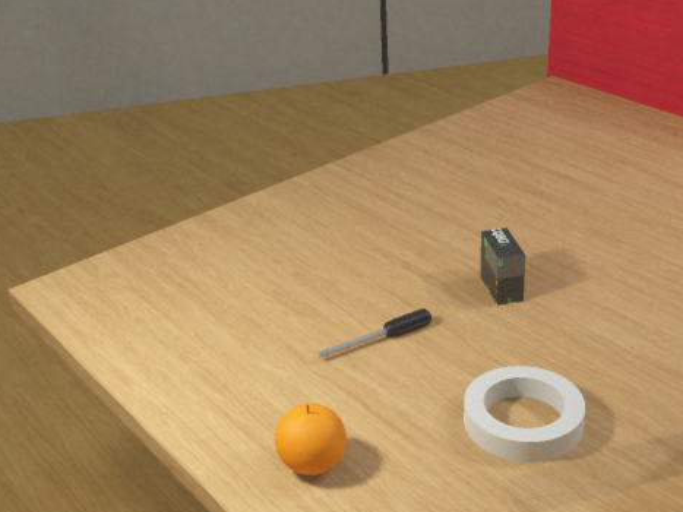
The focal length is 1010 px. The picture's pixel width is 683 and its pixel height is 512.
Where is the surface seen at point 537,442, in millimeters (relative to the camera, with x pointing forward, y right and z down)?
(915, 177, 168)

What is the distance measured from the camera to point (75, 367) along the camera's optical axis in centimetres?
111.9

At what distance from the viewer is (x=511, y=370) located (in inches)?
39.54

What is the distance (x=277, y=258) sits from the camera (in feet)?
4.147

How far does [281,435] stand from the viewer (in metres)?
0.904

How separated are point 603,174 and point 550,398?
517 mm

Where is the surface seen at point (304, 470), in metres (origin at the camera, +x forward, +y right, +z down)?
(0.901, -0.033, 0.191)

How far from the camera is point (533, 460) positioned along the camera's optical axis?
92.5cm

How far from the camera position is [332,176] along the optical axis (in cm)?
145.4

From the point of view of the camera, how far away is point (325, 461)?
898 mm

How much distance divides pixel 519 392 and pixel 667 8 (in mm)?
782

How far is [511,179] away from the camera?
4.645 ft

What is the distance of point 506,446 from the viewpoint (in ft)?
3.030

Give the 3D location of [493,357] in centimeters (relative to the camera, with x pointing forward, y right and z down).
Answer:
(106.4, 16.0, 10.7)
